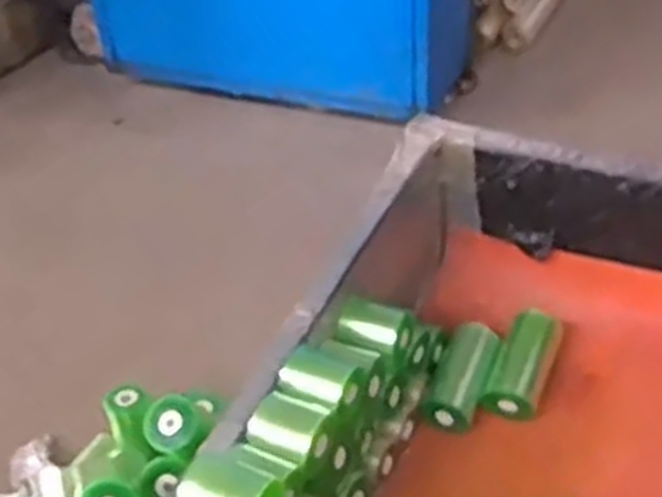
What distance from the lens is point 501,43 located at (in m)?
2.045

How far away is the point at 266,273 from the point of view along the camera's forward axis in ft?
5.303

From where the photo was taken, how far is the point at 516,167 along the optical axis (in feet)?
3.845

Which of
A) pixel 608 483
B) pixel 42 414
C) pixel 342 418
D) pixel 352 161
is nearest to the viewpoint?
pixel 342 418

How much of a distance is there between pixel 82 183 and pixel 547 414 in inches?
38.74

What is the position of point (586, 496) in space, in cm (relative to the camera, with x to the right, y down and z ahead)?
(27.0, 26.2, 104.0)

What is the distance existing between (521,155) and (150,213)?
75.9 cm

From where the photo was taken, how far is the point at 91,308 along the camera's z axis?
62.01 inches

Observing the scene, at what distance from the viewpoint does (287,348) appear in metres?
0.986

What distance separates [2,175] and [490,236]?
3.114 feet

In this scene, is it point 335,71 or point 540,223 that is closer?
point 540,223

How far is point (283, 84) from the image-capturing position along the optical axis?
1.802 m

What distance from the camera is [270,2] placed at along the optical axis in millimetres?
1744

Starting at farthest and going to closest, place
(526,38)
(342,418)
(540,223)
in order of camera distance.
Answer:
(526,38) → (540,223) → (342,418)

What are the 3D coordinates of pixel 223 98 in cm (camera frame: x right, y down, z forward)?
(-19.2, -26.8, 185.6)

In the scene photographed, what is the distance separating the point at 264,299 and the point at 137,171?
36.5 cm

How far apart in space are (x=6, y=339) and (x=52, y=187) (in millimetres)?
336

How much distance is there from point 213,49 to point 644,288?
966 millimetres

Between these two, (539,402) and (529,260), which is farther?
(529,260)

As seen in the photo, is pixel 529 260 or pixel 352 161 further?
pixel 352 161

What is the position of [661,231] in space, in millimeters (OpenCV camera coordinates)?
(374, -19, 1127)

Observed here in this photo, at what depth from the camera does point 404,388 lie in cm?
109.8

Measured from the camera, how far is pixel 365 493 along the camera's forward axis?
1041mm
